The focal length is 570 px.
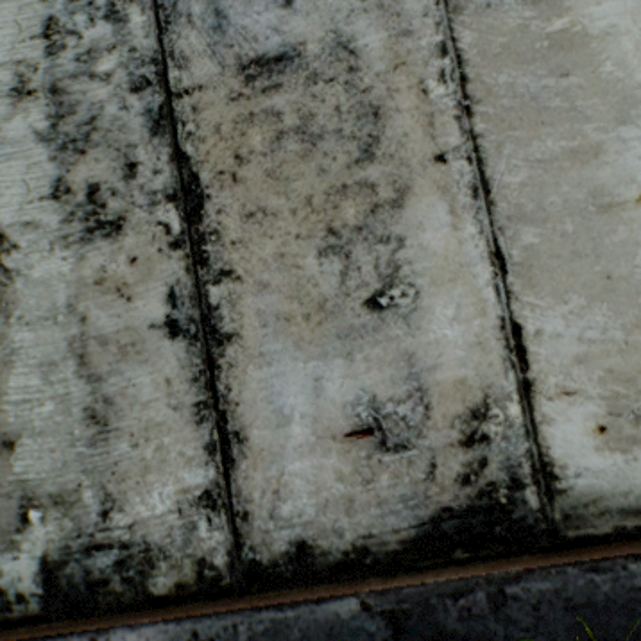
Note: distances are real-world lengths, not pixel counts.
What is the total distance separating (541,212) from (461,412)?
32.9 inches

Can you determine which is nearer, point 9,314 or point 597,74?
point 597,74

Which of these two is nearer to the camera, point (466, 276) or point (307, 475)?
point (466, 276)

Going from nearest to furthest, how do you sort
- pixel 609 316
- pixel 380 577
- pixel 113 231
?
pixel 609 316 → pixel 380 577 → pixel 113 231

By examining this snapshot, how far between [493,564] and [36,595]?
1878mm

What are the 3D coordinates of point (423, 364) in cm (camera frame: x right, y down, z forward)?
(41, 16, 222)

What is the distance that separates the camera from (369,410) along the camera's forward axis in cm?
228

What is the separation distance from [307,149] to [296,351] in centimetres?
83

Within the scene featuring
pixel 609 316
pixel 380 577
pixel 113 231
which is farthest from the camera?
pixel 113 231

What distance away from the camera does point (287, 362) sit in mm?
2374

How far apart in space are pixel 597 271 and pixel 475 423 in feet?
2.44

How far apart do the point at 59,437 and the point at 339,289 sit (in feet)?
4.42

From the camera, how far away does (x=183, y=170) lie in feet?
8.20

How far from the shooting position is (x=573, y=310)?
207 cm

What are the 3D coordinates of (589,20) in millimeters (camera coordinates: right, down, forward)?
(1059, -1183, 2036)

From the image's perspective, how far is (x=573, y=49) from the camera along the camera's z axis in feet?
6.74

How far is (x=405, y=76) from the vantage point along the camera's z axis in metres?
2.24

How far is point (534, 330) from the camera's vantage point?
2107mm

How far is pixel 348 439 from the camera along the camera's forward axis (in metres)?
2.31

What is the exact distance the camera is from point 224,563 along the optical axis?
2.45 m

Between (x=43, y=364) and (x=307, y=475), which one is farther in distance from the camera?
(x=43, y=364)

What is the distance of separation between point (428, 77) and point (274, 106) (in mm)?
655

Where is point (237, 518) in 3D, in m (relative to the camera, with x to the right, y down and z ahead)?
(-0.31, 0.77, 2.43)
